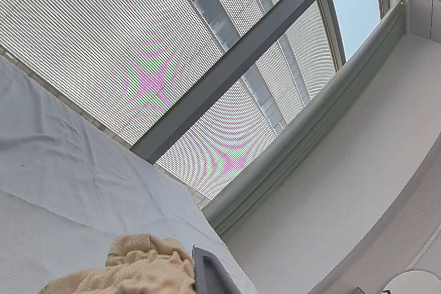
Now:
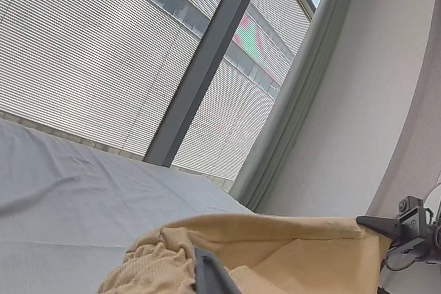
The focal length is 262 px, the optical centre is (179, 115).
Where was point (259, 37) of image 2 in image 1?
[282, 71]
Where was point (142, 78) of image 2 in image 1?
[155, 70]
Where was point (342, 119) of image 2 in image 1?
[335, 177]
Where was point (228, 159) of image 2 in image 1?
[212, 178]
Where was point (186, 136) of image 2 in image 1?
[179, 140]
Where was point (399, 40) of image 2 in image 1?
[416, 119]
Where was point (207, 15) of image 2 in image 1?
[240, 34]
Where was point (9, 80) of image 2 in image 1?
[28, 27]
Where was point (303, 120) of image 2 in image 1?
[298, 165]
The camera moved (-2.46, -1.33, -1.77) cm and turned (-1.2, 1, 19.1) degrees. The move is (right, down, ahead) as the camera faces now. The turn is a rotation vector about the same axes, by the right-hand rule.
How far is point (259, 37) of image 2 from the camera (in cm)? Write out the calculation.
Match in image 1: (282, 71)
Lens distortion: too large to triangulate
Depth by eye ~ 171.9 cm
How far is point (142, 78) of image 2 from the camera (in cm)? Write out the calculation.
Match in image 1: (155, 70)
Lens distortion: small
With the camera's turn undone = (155, 70) rotated by (1.2, -1, -19.1) degrees = (136, 75)
Disparity in x = 136 - 142 = -6 px, too small to triangulate
Depth by eye ~ 137.2 cm
